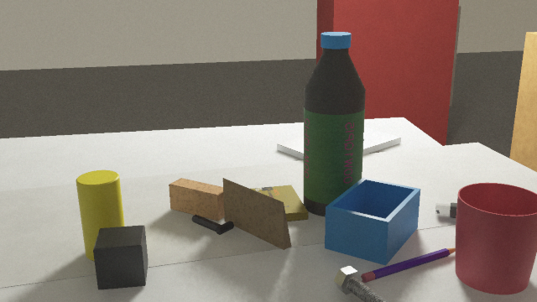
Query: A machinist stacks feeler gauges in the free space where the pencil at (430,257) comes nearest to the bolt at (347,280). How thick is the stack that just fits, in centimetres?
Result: around 0.7 cm
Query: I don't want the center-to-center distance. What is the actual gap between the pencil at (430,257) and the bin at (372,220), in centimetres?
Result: around 0.8 cm
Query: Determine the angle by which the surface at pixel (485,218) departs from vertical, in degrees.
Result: around 1°
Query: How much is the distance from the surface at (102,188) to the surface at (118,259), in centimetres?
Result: around 6.7 cm
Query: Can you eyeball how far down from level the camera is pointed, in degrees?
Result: around 19°
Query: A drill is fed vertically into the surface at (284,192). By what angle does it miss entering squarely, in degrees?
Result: around 0°
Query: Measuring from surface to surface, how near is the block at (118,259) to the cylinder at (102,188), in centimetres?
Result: around 0.8 cm
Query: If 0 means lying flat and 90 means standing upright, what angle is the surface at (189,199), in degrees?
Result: around 90°
